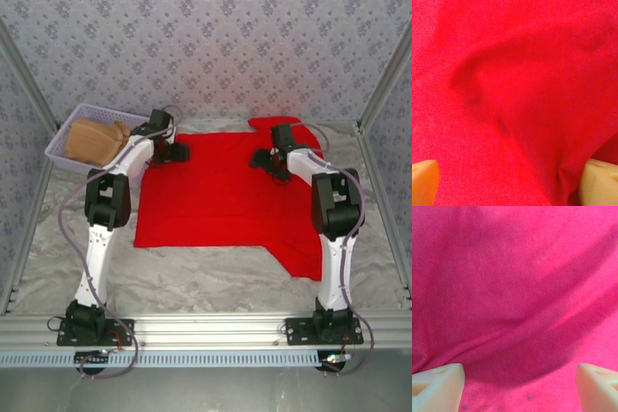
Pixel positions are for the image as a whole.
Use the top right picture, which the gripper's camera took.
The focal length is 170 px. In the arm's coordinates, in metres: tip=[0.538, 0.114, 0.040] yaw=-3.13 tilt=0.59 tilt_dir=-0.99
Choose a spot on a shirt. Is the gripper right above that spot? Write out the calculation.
Shirt: pixel (546, 128)
Going straight down, the gripper lands at: (513, 159)
Gap right in the image ≈ 0.021 m
Gap up in the image ≈ 0.020 m
Image right, in the arm's axes = (cos(yaw), sin(yaw)) = (cos(-3.13), sin(-3.13)) = (-1.000, -0.012)
Image up, in the arm's axes = (-sin(yaw), cos(yaw)) = (0.012, -1.000)
Move = gap right * image right + gap up * image up = 0.021 * (-1.000, -0.012) + 0.020 * (0.012, -1.000) = (-0.021, -0.020) m
Goal = tip + move = (0.538, 0.114) + (-0.021, -0.020) = (0.517, 0.094) m
Length of the move = sqrt((-0.021)^2 + (-0.020)^2) = 0.029 m
Lined up (within 0.02 m)? 0.029 >= 0.02, so no
